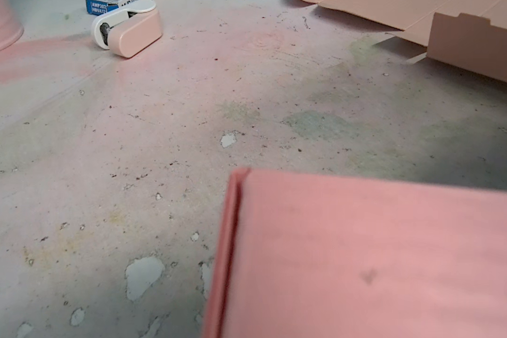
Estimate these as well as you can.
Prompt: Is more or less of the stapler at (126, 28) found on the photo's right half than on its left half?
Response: less

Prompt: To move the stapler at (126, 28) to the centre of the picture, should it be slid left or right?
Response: right

